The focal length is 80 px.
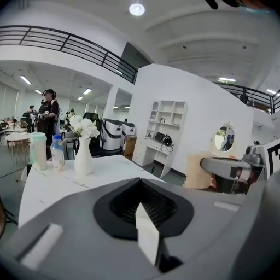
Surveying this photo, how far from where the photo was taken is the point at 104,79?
226.6cm

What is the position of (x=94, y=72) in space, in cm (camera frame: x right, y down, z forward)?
(-140.6, -209.9, 194.9)

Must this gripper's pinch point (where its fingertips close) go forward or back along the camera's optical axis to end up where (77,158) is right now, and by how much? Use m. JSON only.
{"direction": "forward", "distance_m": 0.249}

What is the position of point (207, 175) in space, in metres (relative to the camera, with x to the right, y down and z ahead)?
(0.151, 0.081, 0.149)

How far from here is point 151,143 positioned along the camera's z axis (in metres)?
2.02

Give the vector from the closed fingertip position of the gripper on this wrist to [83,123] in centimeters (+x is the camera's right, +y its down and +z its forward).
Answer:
(-26.0, -12.3, 20.9)

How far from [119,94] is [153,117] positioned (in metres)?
2.59

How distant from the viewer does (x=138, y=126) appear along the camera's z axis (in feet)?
9.81

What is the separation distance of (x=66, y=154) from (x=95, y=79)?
248.8 cm

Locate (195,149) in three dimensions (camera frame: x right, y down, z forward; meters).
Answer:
(1.368, 0.243, 1.840)

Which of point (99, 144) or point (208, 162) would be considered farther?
point (99, 144)

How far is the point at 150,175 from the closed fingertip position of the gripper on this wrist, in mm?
493

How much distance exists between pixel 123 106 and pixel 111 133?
384.1cm

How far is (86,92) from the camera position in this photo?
331.5 centimetres

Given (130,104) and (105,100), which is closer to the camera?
(130,104)

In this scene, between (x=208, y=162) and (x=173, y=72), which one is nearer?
(x=208, y=162)

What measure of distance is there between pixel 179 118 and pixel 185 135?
1.615 feet

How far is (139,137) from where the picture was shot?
2251 millimetres

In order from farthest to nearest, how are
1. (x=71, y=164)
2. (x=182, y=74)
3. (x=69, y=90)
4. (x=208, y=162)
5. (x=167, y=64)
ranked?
1. (x=167, y=64)
2. (x=69, y=90)
3. (x=182, y=74)
4. (x=71, y=164)
5. (x=208, y=162)

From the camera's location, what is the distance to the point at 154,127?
2437mm

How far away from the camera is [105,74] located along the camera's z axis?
7.215ft

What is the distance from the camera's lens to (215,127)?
60.54 inches

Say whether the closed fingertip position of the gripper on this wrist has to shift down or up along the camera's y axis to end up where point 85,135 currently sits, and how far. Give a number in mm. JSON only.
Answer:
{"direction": "up", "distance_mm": 68}

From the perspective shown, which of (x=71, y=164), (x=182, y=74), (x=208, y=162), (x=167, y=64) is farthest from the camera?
(x=167, y=64)

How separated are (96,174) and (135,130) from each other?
2.69 m

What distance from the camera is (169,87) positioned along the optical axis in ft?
7.24

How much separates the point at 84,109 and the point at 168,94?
15.877ft
